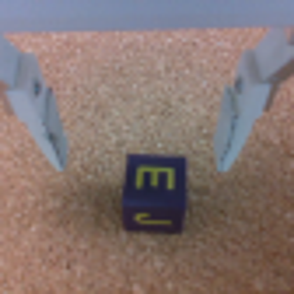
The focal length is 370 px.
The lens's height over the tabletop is 21.4 centimetres.
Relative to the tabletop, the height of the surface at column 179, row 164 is 3.6 centimetres.
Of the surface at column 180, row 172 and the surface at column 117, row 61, the surface at column 180, row 172 is higher.
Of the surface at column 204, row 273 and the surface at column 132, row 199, the surface at column 204, row 273 is lower.
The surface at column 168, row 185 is 3.5 centimetres above the tabletop.
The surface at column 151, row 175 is 3.6 centimetres above the tabletop.
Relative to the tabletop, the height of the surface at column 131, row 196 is 3.5 centimetres.
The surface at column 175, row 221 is 1.9 centimetres above the tabletop.
